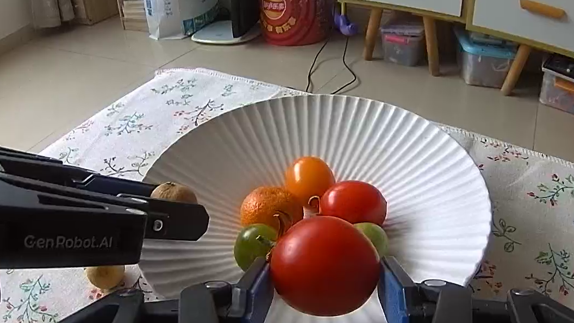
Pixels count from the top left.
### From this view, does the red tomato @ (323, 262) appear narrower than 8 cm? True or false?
true

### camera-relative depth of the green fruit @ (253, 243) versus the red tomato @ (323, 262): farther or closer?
farther

